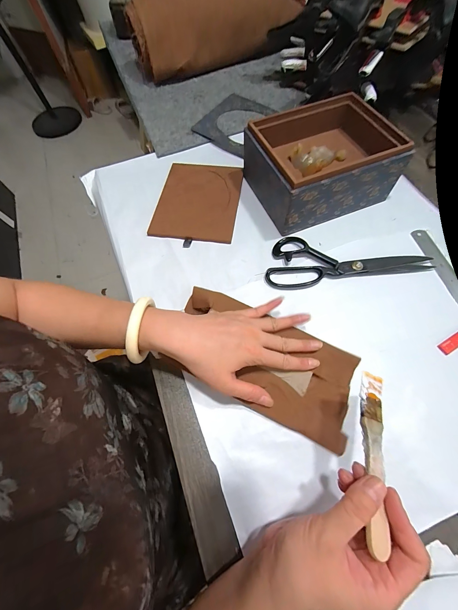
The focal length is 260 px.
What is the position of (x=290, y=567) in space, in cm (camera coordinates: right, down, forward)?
(4.8, 20.4, 19.9)

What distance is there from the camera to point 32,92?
185.1 centimetres

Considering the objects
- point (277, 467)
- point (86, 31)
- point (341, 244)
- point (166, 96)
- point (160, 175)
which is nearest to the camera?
point (277, 467)

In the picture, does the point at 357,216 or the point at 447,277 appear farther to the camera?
the point at 357,216

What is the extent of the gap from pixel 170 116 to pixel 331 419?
2.236 feet

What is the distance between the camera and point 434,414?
0.320 metres

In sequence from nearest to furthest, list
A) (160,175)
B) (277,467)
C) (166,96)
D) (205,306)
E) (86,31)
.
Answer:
(277,467) → (205,306) → (160,175) → (166,96) → (86,31)

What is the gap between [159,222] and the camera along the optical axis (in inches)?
19.12

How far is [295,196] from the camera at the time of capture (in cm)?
38.0

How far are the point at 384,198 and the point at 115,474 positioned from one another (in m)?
0.570

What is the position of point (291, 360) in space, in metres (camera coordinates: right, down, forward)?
(0.079, 0.070, 0.324)

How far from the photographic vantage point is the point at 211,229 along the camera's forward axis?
467 mm

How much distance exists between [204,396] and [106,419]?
13.3cm

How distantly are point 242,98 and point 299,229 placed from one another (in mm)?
419

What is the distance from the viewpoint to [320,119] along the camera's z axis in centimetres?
45.8

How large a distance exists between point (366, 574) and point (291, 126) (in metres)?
0.587

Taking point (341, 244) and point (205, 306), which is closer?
point (205, 306)

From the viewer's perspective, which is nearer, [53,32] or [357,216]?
[357,216]

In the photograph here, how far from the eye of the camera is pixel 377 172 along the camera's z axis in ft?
1.314

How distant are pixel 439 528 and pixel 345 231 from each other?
0.406 metres

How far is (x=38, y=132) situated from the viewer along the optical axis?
2.105 metres

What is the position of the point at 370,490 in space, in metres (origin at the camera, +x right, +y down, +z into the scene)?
(0.113, 0.148, 0.205)

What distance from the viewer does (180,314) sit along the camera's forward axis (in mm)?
311
